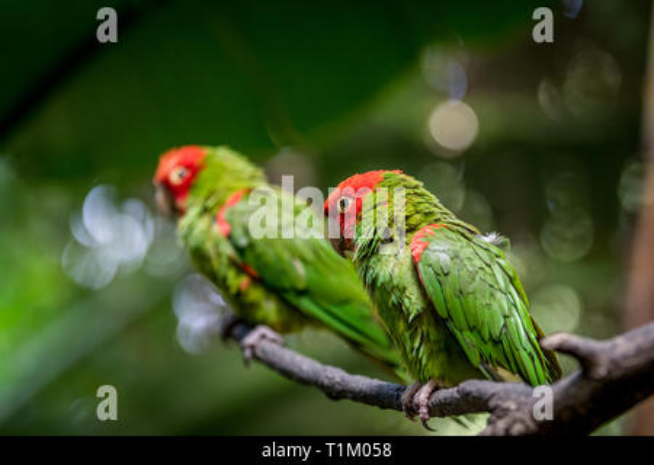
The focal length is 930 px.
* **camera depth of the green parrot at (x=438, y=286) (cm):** 68.4
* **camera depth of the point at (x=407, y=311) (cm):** 72.9
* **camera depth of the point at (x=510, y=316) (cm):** 67.2
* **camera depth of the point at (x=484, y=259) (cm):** 67.6
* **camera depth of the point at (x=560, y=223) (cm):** 97.1
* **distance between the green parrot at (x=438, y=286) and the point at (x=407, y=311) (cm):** 5.3
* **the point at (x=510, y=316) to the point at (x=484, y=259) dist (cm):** 4.5
